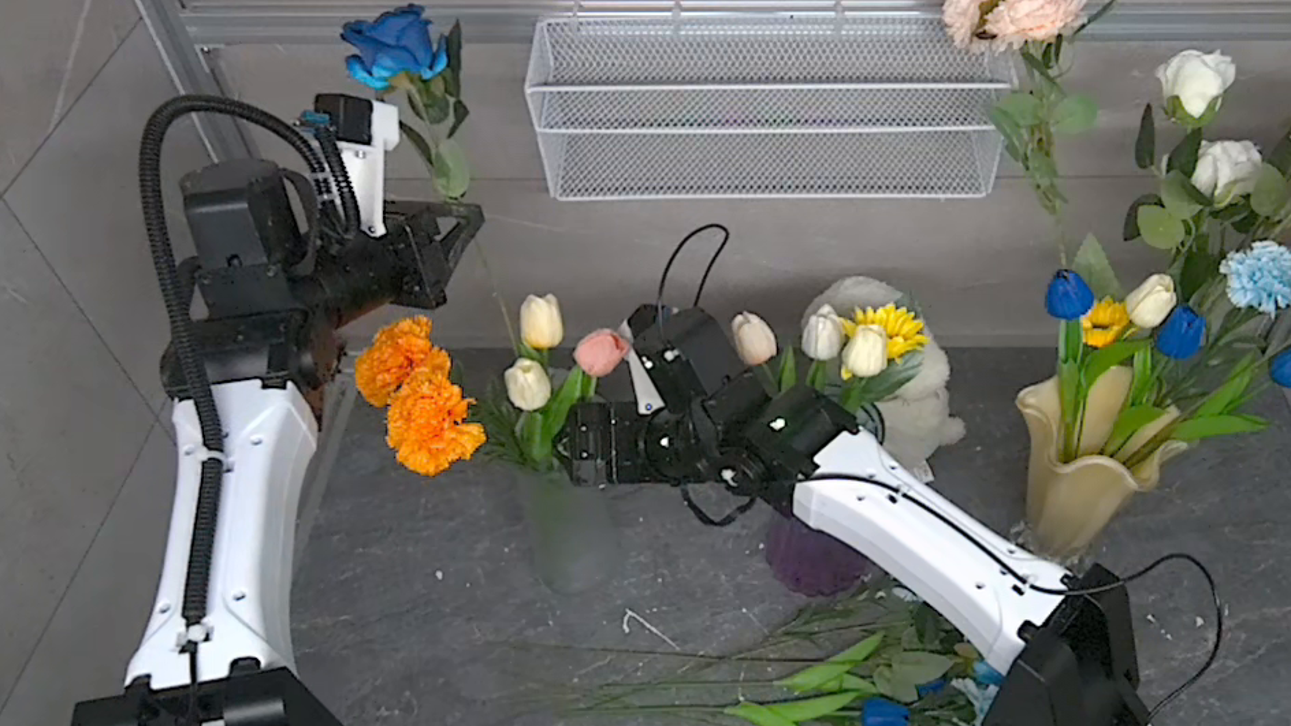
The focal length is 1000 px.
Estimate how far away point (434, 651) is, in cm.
97.4
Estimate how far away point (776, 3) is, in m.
0.922
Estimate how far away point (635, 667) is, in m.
0.958
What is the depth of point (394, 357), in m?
0.744
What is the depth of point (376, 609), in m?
1.009
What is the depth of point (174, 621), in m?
0.470
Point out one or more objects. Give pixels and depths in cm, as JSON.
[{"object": "peach carnation top", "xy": [985, 2], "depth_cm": 82.2}, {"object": "yellow sunflower centre vase", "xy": [906, 332], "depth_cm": 85.1}, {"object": "clear glass vase", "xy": [577, 533], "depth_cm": 104.4}]
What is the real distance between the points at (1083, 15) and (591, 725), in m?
0.739
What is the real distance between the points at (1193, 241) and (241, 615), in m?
0.747
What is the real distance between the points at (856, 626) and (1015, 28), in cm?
55.4
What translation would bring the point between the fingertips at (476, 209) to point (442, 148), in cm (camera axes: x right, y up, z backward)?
-1.3, 3.6, 4.3
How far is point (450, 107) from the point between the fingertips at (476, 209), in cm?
8.2
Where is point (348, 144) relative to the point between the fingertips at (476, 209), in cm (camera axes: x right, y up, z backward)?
-5.4, 1.8, 11.5
